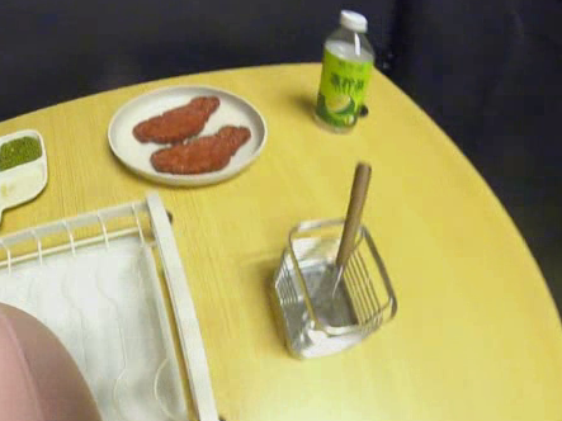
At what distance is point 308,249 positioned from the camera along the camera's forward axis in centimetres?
38.6

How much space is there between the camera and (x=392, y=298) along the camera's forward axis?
1.054ft

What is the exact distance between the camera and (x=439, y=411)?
1.162 ft

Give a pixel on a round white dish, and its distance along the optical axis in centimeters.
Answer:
[126, 133], 53.2 centimeters

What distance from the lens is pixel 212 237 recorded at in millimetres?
444

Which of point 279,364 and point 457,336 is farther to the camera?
point 457,336

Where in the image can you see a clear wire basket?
(339,302)

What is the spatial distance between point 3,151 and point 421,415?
64.5cm

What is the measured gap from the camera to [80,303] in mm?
358

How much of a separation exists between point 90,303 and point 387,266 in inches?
12.61

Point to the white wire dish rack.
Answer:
(47, 296)

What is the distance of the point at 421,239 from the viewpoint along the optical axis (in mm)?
492

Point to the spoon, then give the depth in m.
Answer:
(349,226), 0.350 m

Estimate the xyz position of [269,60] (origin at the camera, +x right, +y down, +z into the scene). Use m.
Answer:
(0.010, -0.346, 0.794)

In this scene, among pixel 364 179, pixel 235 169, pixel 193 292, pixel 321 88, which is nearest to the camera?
pixel 364 179

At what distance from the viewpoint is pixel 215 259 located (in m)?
0.425

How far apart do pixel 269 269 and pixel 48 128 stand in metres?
0.408

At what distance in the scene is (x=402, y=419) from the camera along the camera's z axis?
343 mm

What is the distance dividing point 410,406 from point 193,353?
0.747 feet

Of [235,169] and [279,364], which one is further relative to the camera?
[235,169]

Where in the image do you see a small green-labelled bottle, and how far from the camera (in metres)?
[344,74], 0.497 metres

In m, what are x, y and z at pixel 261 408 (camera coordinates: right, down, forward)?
(-0.007, 0.194, 0.326)
